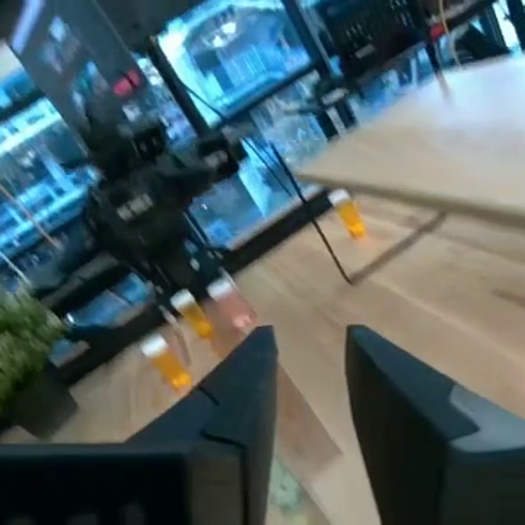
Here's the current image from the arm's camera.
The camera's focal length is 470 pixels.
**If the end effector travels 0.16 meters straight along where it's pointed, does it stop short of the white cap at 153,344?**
Yes.

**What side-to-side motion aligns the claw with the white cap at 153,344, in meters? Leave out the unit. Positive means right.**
-0.142

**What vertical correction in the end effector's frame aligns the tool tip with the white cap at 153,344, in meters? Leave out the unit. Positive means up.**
-0.213

